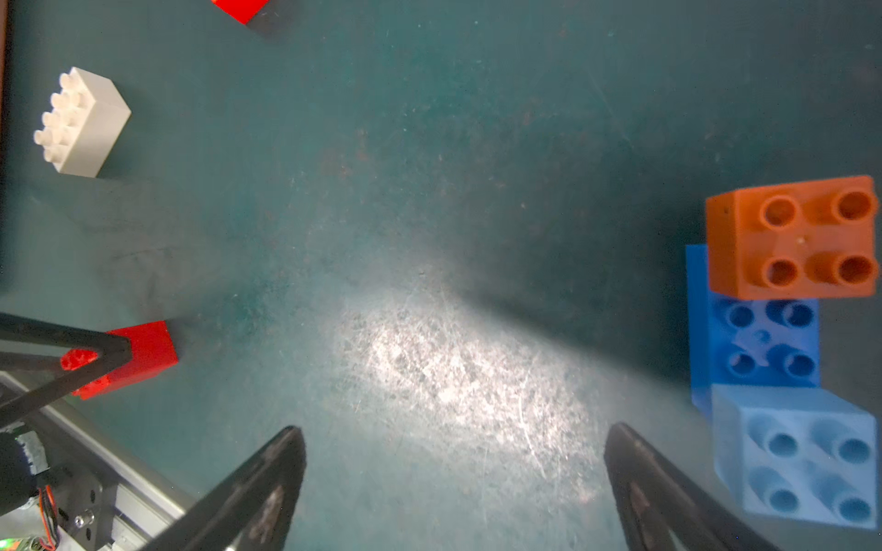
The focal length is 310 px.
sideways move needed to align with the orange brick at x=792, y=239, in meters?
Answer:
Right by 0.103 meters.
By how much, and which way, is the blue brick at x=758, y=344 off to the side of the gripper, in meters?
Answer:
Right by 0.112 meters.
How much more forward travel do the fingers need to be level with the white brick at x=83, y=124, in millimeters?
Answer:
Roughly 176 millimeters.
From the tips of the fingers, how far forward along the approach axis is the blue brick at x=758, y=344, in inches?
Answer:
Roughly 1.0 inches.
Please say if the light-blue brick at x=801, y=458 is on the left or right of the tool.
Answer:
Right.
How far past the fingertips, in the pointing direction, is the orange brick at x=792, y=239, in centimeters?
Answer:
Roughly 2.4 centimeters.
